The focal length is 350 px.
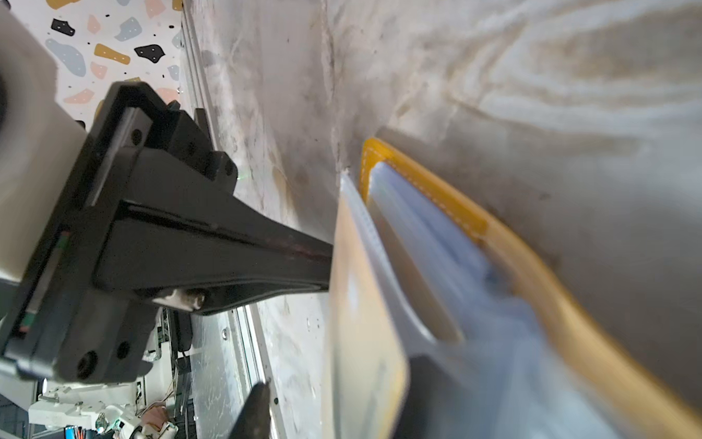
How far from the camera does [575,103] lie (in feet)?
0.224

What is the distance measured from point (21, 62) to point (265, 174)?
15.8cm

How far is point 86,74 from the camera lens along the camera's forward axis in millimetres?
503

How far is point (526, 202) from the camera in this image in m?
0.078

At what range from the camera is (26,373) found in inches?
3.68

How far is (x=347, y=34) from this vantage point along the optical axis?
0.415 ft

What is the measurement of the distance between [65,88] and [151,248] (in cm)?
60.5

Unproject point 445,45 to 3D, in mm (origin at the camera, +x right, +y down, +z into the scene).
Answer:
(24, -41, 90)

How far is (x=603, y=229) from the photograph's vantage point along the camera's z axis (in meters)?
0.067

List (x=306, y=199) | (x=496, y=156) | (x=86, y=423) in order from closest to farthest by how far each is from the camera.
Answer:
(x=496, y=156), (x=306, y=199), (x=86, y=423)

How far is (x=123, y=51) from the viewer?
0.498 metres

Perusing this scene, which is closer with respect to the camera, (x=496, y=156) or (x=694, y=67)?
(x=694, y=67)

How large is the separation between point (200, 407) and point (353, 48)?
62.4 centimetres

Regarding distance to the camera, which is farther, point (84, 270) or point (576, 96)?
point (84, 270)

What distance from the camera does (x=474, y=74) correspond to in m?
0.085

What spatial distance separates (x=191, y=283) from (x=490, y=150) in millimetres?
90

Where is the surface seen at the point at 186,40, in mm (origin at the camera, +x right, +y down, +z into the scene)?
(-237, -241, 468)

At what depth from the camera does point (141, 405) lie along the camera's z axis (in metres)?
0.847

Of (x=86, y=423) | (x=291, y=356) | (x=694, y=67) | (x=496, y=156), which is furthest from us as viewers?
(x=86, y=423)

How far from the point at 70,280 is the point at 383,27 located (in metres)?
0.121

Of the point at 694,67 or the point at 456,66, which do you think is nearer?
the point at 694,67

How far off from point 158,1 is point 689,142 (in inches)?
23.39

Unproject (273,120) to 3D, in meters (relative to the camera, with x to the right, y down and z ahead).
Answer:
(-0.045, -0.054, 0.198)
